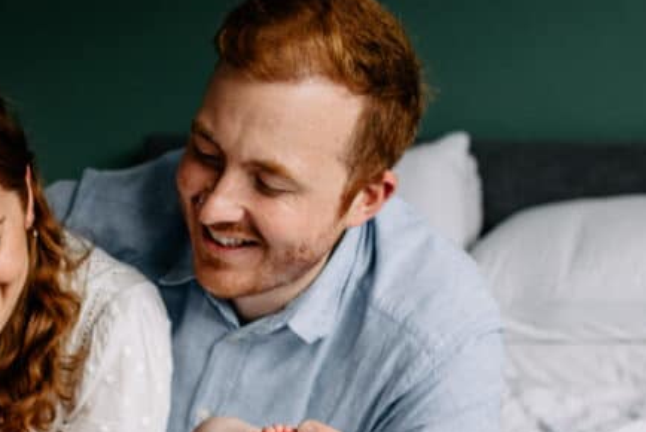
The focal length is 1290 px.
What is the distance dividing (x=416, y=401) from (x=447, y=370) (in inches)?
2.1

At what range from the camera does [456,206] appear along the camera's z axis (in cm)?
292

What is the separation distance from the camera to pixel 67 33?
3829 mm

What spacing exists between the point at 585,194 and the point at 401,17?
0.69 meters

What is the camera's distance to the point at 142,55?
3.72 metres

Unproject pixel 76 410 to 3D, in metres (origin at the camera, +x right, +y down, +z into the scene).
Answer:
(-0.31, 0.24, 1.59)

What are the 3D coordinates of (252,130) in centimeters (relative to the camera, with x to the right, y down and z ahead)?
(-8, -10, 151)

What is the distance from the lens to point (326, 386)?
1.67m

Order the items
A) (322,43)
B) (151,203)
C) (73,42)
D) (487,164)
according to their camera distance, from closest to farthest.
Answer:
(322,43)
(151,203)
(487,164)
(73,42)

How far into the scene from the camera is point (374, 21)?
159cm

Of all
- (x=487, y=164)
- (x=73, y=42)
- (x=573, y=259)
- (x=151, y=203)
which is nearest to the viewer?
(x=151, y=203)

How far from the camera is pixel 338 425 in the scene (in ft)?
5.40

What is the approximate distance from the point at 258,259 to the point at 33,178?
0.32 m

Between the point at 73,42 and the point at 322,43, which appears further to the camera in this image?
the point at 73,42

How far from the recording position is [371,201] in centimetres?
167

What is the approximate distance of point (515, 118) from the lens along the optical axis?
3.24m

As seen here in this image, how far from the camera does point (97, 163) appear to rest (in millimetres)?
3777

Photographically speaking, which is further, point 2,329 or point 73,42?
point 73,42

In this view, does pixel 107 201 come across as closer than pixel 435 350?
No

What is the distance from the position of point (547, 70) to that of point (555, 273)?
759mm

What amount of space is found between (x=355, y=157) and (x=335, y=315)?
9.0 inches

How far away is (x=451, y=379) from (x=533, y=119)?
1779 millimetres

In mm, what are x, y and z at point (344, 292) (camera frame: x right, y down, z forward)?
(28, 101, 1700)
